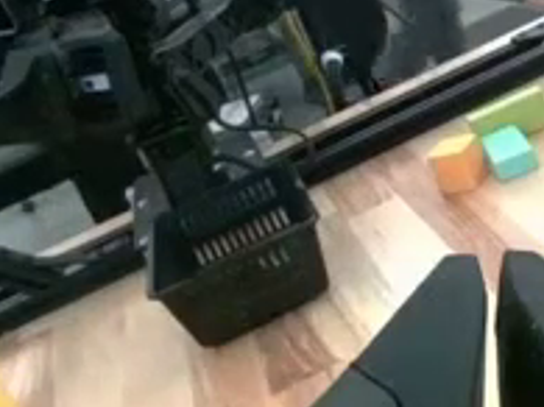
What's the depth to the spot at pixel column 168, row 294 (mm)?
I'd say 564 millimeters.
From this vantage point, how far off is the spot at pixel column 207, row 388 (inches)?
It's about 21.3 inches away.
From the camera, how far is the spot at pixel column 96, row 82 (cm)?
Depth: 57.5 centimeters.
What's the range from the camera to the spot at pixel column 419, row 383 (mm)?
It's roughly 72 millimeters from the lens.
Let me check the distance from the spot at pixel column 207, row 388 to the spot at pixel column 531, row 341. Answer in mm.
Just about 473 millimeters.
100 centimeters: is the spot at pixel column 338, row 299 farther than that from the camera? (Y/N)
N
